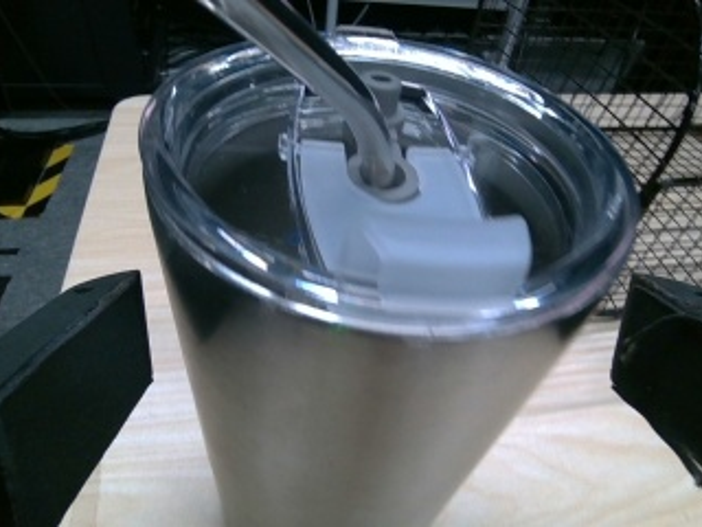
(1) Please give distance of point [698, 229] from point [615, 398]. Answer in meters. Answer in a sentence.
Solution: The segment joining point [698, 229] and point [615, 398] has a length of 0.187 m.
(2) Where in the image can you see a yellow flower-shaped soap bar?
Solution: There isn't a yellow flower-shaped soap bar in this view.
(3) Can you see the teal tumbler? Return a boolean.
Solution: False
